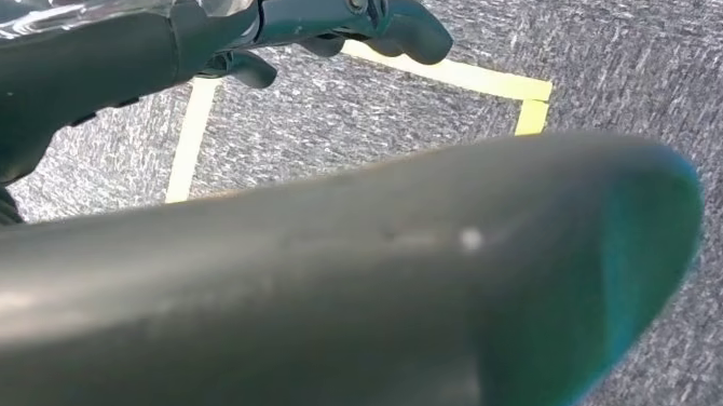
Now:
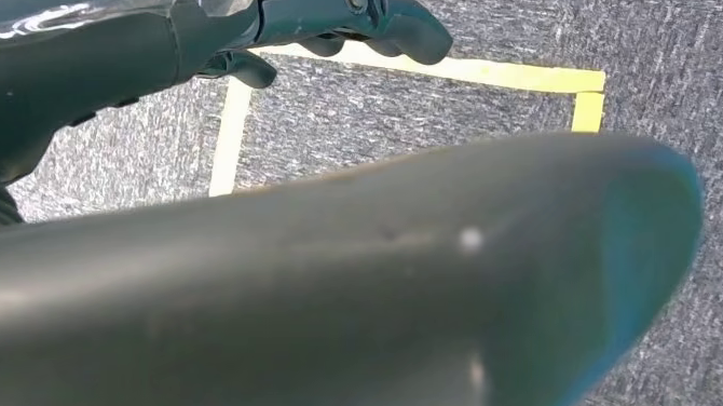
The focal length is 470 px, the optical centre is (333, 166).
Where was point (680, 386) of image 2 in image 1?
out of view
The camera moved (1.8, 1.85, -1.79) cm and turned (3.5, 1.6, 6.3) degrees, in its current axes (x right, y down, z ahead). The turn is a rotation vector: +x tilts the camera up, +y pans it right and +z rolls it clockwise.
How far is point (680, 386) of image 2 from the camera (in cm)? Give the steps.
In image 1: out of view, so can't triangulate
Depth by eye ~ 42.9 cm
